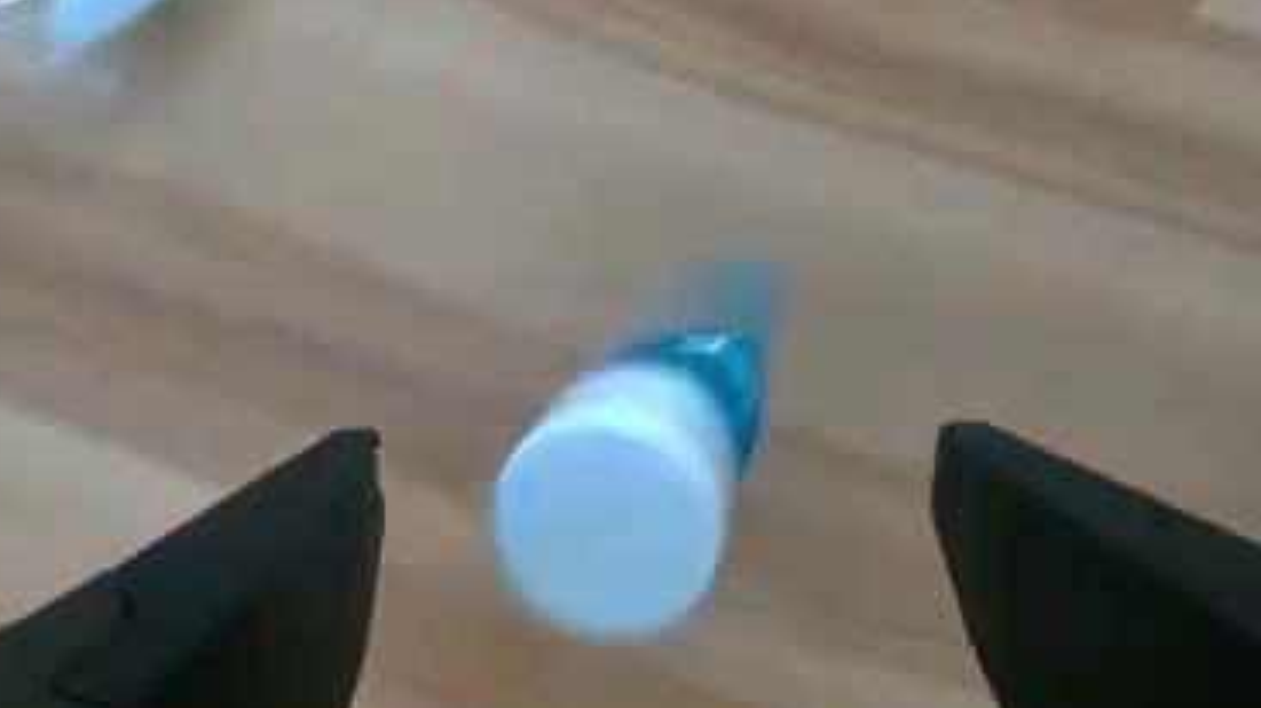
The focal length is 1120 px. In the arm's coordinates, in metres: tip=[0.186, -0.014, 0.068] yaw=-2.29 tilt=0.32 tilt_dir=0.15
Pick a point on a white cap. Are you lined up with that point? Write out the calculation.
White cap: pixel (613, 482)
Where the gripper would land: (679, 462)
Gap right in the image: about -0.007 m
Gap up in the image: about -0.003 m
Image right, in the arm's axes = (cos(yaw), sin(yaw)) = (cos(-2.29), sin(-2.29)) = (-0.659, -0.752)
Image up, in the arm's axes = (-sin(yaw), cos(yaw)) = (0.752, -0.659)
Move = gap right * image right + gap up * image up = -0.007 * (-0.659, -0.752) + (-0.003) * (0.752, -0.659) = (0.002, 0.007) m
Goal = tip + move = (0.186, -0.014) + (0.002, 0.007) = (0.188, -0.007) m
Distance to move = sqrt(0.002^2 + 0.007^2) = 0.007 m
Lined up (within 0.02 m)? 0.007 < 0.02, so yes
